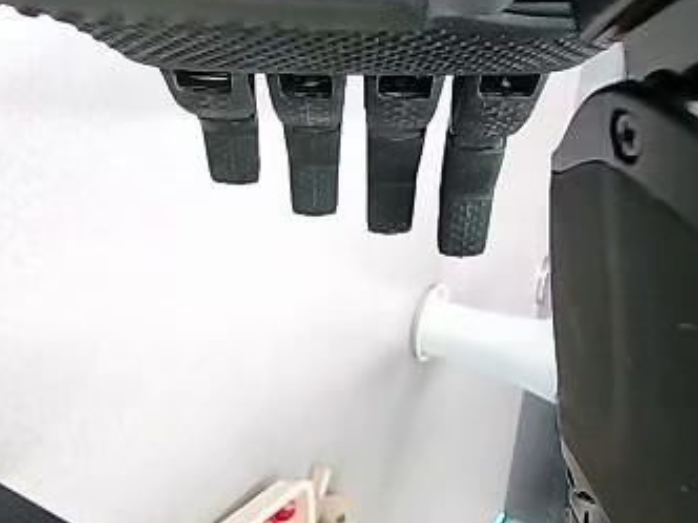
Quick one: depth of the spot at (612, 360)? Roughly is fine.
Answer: 7 cm
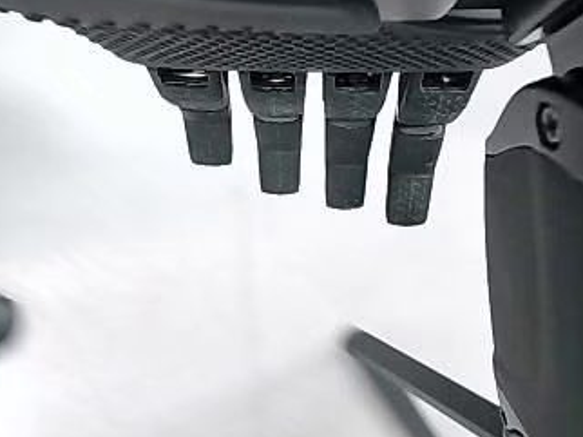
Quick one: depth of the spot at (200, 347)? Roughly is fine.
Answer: 57 cm
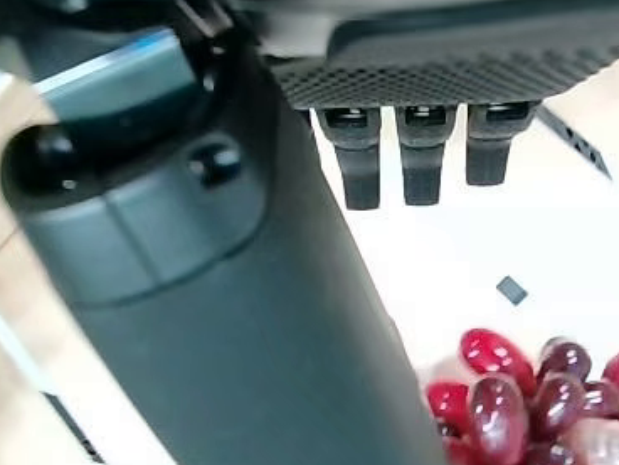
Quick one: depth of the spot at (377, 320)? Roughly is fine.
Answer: 7 cm
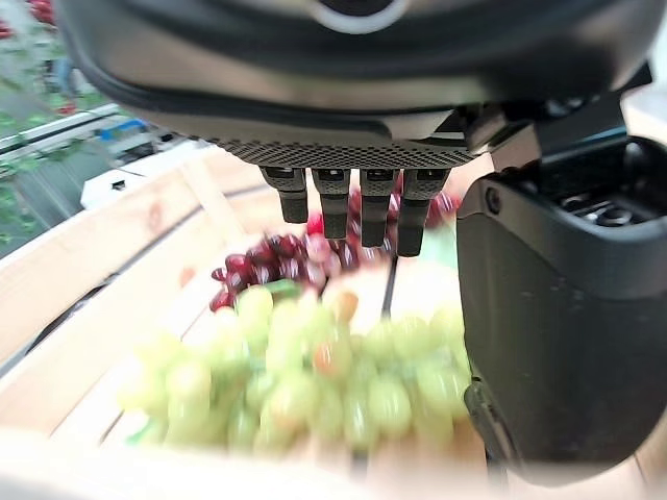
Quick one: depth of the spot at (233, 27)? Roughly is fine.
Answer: 4 cm
